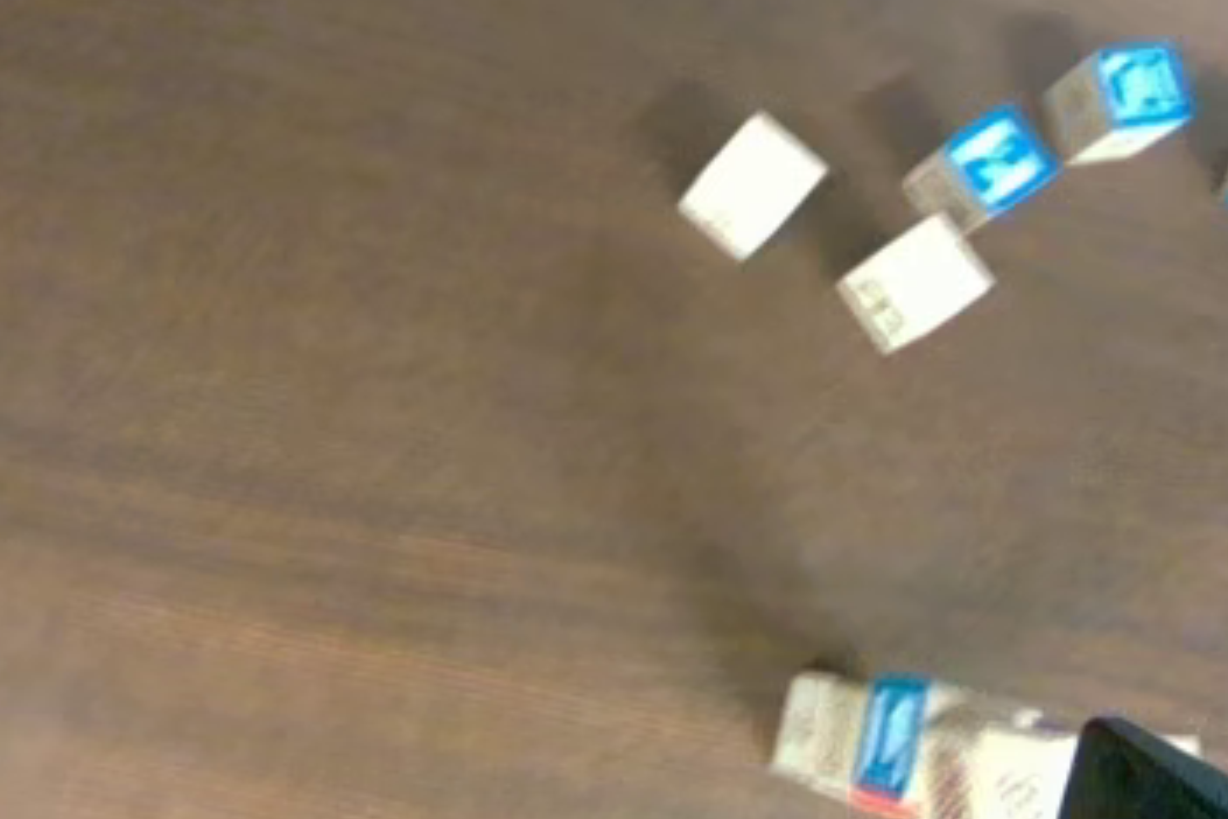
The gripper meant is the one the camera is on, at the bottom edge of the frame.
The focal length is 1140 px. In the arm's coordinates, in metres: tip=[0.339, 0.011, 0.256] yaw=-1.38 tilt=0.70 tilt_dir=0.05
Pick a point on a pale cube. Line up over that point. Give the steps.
Pale cube: at (918, 281)
Where the gripper would land: (406, 693)
Error right in the picture ≈ 0.162 m
Error up in the picture ≈ 0.133 m
Picture right, in the arm's axes = (cos(yaw), sin(yaw)) = (cos(-1.38), sin(-1.38)) = (0.190, -0.982)
Picture up, in the arm's axes = (-sin(yaw), cos(yaw)) = (0.982, 0.190)
Move = error right × picture right + error up × picture up = 0.162 × (0.190, -0.982) + 0.133 × (0.982, 0.190) = (0.161, -0.134) m
Target = tip + move = (0.339, 0.011) + (0.161, -0.134) = (0.500, -0.123) m
Length of the move = √(0.161² + (-0.134)²) = 0.209 m
Lined up to begin with (within 0.02 m)? 0.209 ≥ 0.02, so no
